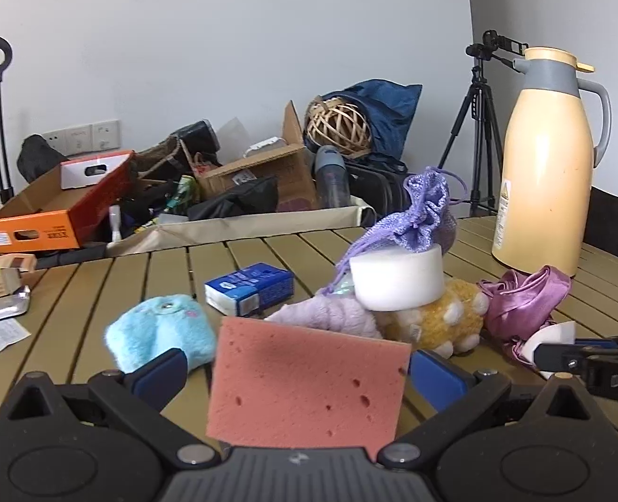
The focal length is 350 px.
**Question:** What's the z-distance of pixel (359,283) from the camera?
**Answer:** 21.2 cm

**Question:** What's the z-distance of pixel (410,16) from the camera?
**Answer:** 111.2 cm

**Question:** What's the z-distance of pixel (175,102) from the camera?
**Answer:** 94.2 cm

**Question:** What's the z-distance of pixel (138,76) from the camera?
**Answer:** 87.3 cm

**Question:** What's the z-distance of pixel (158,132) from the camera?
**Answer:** 95.2 cm

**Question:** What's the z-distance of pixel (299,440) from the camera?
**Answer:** 15.8 cm

